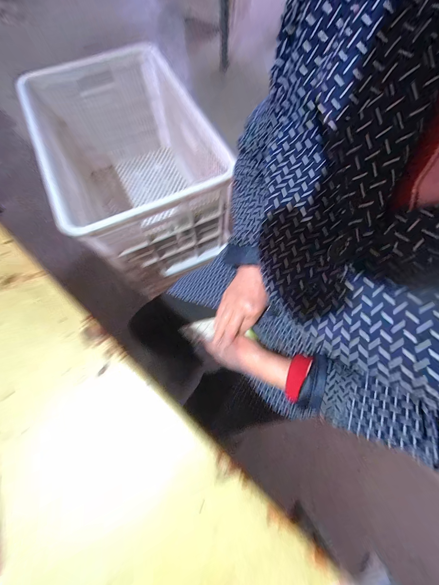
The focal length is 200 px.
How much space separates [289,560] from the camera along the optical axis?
193 millimetres

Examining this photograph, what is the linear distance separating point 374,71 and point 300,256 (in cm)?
12.5

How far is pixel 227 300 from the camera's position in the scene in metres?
0.35

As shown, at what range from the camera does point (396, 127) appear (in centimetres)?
12.7

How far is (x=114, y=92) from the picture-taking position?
2.343 feet

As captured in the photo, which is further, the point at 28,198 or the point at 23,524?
the point at 28,198

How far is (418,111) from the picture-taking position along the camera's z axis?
0.392 ft

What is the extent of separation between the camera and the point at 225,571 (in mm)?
186

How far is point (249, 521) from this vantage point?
0.668ft

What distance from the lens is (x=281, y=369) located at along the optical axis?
0.31 meters

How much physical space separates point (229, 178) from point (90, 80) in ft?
2.14

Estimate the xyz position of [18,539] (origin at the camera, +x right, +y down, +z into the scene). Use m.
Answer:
(-0.196, 0.241, 0.198)

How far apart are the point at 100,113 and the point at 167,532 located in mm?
1104

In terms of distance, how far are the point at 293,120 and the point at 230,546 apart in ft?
1.39

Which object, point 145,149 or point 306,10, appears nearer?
point 306,10

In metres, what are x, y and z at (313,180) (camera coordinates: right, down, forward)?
(0.091, -0.108, 0.196)

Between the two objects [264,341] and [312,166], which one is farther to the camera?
[264,341]

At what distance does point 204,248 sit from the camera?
731 mm

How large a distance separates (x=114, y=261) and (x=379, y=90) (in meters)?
0.58

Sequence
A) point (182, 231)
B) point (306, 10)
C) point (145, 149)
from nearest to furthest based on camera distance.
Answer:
point (306, 10) < point (182, 231) < point (145, 149)

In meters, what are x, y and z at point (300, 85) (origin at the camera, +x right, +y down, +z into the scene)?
(0.073, -0.187, 0.183)

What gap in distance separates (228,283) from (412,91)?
0.35 m

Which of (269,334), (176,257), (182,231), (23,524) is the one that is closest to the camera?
(23,524)
